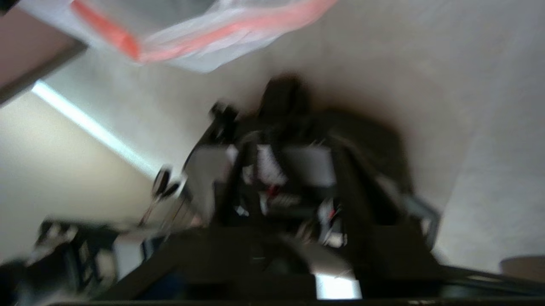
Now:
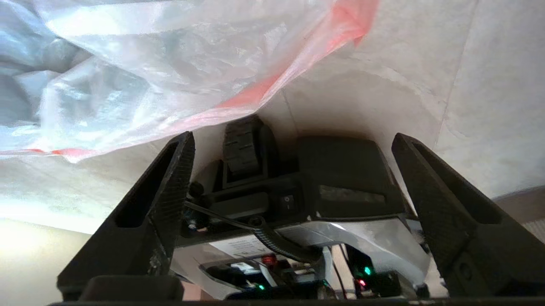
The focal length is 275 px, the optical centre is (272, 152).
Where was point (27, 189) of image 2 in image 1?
[105, 101]
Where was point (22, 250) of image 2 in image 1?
[82, 153]
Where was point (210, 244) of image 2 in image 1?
[229, 153]
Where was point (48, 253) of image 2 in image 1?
[98, 164]
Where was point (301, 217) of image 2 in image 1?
[305, 143]
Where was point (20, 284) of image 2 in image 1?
[71, 178]
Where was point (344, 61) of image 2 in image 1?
[385, 45]
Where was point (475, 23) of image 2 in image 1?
[514, 34]
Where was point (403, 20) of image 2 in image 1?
[445, 17]
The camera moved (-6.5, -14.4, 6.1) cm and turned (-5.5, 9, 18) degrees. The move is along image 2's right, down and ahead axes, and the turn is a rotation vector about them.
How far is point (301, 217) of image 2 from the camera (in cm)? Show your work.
Match in image 1: (305, 143)
Lens distortion: small
Without the rotation = (305, 143) rotated by (5.5, -9, -18) degrees = (254, 114)
Parallax in y = 114 - 217 = -103 px
Pixels from centre = 114 - 152 = -38 px
Depth = (focal length * move down - pixels from centre * move ahead) / parallax = (275 * (-14.4) - (-38) * 6.1) / (-103) = (-3960 - (-231.8)) / (-103) = -3728.2 / (-103) = 36.2 cm
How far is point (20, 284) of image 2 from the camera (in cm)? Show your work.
Match in image 1: (71, 178)
Lens distortion: small
Without the rotation = (71, 178) rotated by (5.5, -9, -18) degrees = (17, 229)
Parallax in y = 229 - 284 = -55 px
Pixels from centre = 229 - 152 = 77 px
Depth = (focal length * move down - pixels from centre * move ahead) / parallax = (275 * (-14.4) - 77 * 6.1) / (-55) = (-3960 - 469.7) / (-55) = -4429.7 / (-55) = 80.5 cm
